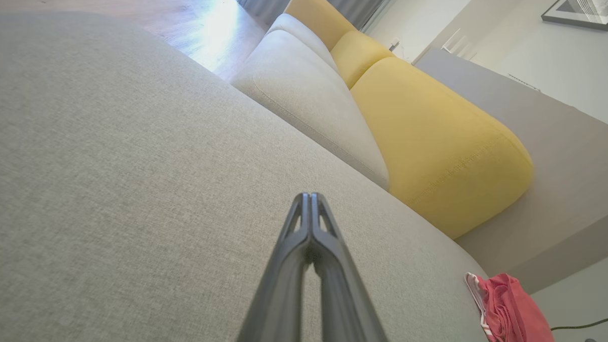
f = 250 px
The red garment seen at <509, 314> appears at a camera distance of 0.37 m.
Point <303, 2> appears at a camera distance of 2.52 m.
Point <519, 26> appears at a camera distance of 1.47 m.
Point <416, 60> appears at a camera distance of 1.78 m.
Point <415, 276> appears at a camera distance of 0.34 m.
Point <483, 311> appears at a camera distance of 0.40 m.
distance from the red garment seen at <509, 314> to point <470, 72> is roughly 1.31 m
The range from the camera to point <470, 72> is 1.28 m.
